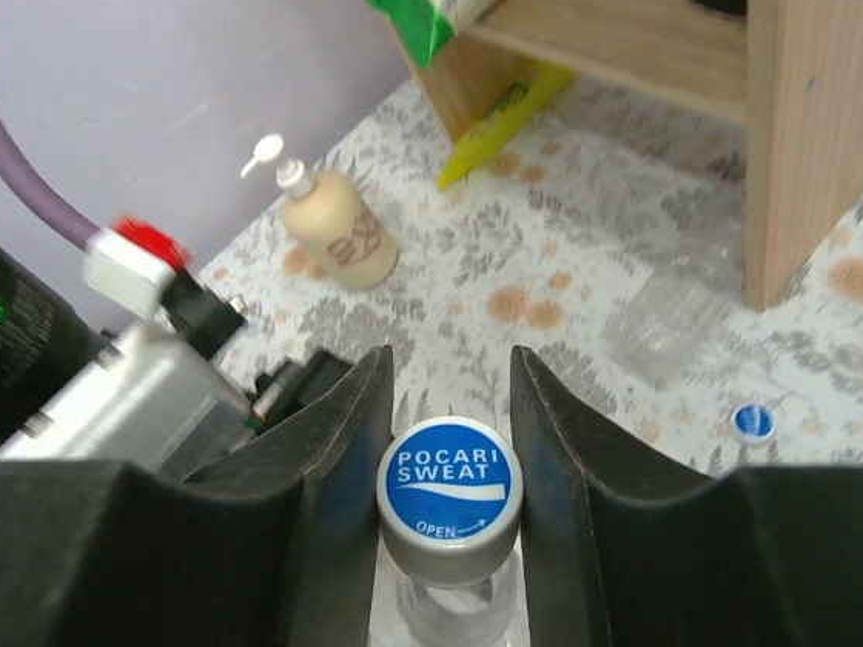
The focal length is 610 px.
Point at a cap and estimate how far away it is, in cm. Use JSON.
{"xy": [449, 484], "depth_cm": 10.5}
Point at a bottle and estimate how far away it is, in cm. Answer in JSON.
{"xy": [329, 219], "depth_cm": 56.8}
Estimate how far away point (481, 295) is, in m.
0.593
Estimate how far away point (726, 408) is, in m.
0.454
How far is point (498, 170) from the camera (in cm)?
67.5
